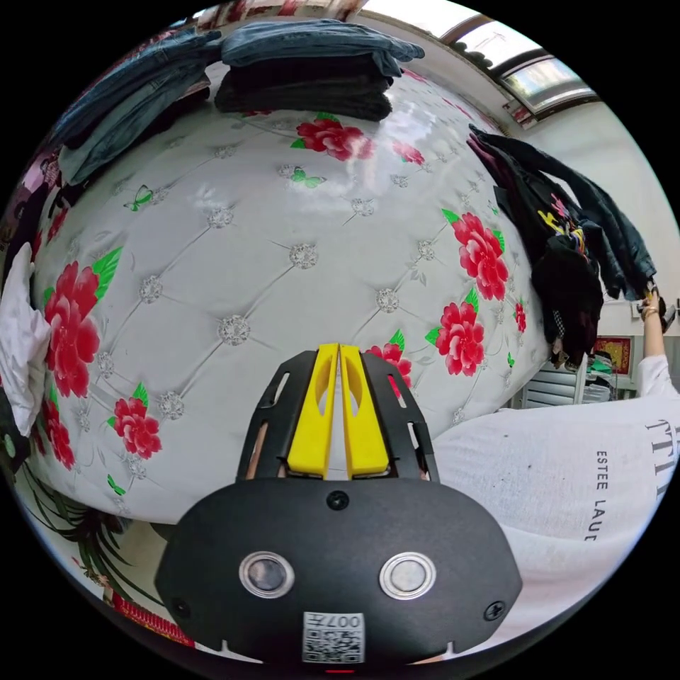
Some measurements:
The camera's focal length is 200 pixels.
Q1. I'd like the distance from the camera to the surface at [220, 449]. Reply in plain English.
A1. About 222 millimeters from the camera.

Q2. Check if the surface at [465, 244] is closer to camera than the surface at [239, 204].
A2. no

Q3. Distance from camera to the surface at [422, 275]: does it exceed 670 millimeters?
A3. no

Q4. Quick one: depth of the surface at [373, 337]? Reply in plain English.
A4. The depth is 295 millimeters.

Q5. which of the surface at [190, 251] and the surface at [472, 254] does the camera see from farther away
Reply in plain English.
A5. Looks like the surface at [472, 254].

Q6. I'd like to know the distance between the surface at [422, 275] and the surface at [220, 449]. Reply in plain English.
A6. Estimated: 423 millimeters.

